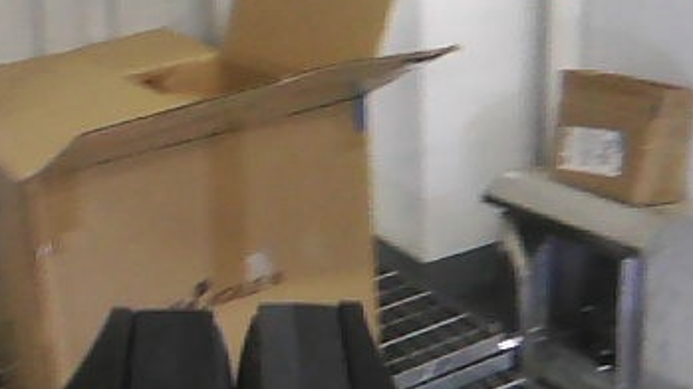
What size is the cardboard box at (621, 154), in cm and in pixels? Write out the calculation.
True span ≈ 20.1 cm
Edge pixels: (615, 197), (633, 77)
Span in pixels = √((633 − 615)² + (197 − 77)²) = 121 px
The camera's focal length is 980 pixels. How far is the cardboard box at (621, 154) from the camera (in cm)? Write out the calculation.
Distance from the camera = focal length × true span / span in pixels = 980 × 20.1 / 121 = 162.8 cm
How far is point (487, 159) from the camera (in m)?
2.067
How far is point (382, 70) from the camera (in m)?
1.176
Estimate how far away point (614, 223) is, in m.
1.594
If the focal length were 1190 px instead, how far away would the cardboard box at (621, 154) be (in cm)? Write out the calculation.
Distance from the camera = focal length × true span / span in pixels = 1190 × 20.1 / 121 = 197.7 cm
